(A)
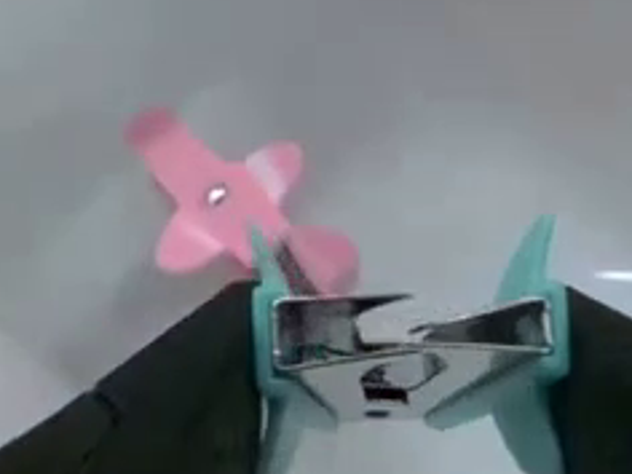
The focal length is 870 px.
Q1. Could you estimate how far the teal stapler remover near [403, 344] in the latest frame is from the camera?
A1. about 8.7 cm

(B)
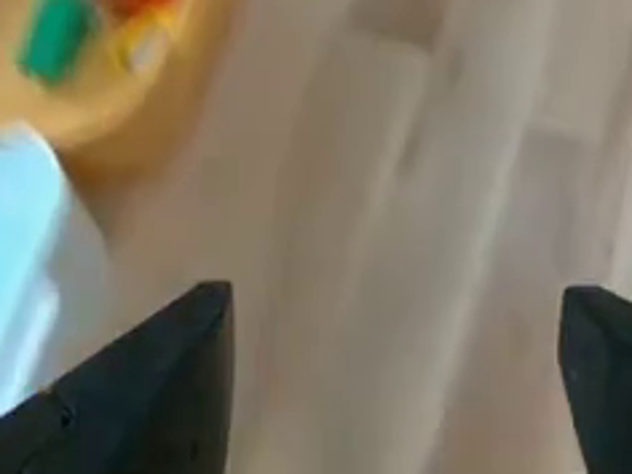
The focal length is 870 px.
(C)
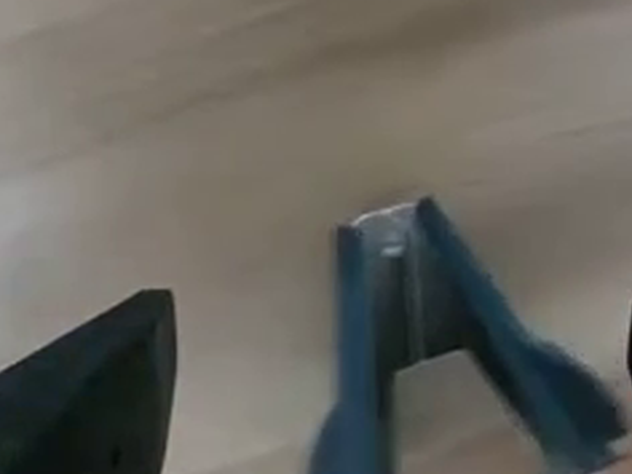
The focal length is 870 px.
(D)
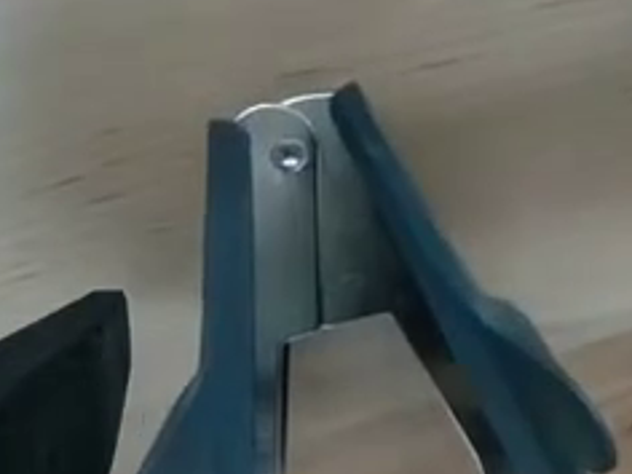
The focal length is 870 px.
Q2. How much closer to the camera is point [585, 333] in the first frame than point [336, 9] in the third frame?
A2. 6.0 cm

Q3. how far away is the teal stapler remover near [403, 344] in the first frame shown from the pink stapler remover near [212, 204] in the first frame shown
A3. about 7.4 cm

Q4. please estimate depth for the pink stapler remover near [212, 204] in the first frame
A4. about 15.5 cm

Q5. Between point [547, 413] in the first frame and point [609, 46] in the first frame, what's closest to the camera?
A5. point [547, 413] in the first frame

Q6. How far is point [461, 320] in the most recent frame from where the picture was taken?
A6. about 9.8 cm

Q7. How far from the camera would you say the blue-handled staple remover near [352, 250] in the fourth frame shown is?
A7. about 10.0 cm

